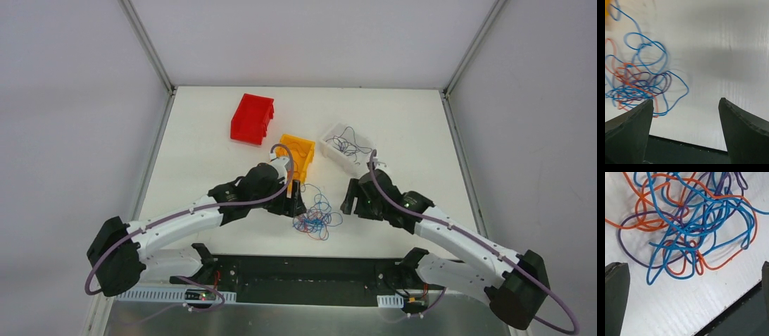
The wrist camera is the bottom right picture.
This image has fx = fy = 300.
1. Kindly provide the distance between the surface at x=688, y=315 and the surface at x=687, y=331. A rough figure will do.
Roughly 15 millimetres
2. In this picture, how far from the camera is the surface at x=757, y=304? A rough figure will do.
Roughly 313 millimetres
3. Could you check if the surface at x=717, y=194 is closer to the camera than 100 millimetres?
No
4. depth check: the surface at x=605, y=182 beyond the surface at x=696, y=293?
No
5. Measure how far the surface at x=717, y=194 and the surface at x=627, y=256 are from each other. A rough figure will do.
Roughly 90 millimetres
